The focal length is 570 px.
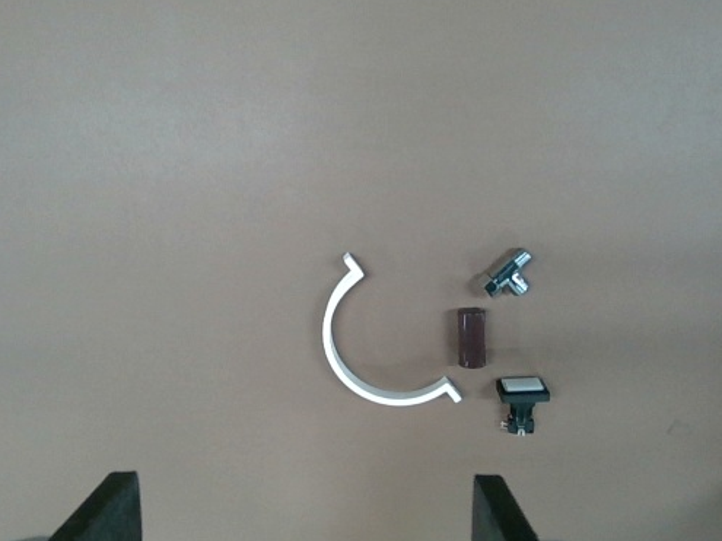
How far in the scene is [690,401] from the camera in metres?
0.631

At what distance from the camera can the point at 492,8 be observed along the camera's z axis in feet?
1.869

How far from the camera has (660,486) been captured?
647mm

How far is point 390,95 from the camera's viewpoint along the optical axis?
585 millimetres

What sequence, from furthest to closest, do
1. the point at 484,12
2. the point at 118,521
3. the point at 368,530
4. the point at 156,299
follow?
the point at 368,530 → the point at 156,299 → the point at 484,12 → the point at 118,521

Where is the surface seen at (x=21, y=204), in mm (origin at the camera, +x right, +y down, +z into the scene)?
(-375, -72, 610)

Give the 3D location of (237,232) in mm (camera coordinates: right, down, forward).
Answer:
(-135, -41, 611)

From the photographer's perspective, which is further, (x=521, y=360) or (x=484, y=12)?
(x=521, y=360)

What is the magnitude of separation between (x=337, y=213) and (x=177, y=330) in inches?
8.82

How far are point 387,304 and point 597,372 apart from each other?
245 mm

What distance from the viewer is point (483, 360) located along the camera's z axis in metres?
0.605

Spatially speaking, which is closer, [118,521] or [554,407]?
[118,521]

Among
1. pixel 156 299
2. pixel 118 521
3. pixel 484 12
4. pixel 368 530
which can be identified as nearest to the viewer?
pixel 118 521

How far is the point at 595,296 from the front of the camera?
61.4cm

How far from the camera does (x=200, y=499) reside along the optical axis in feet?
2.172

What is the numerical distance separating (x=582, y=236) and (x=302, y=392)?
1.144 feet

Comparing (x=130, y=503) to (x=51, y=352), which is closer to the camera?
(x=130, y=503)

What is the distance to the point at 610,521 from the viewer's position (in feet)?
2.150

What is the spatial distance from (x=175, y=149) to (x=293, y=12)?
7.29 inches

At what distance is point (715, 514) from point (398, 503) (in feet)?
1.196

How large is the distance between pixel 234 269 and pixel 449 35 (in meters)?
0.328

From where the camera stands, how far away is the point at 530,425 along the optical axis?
62.4cm

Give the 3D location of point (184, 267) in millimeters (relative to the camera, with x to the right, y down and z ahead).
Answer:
(-195, -3, 618)
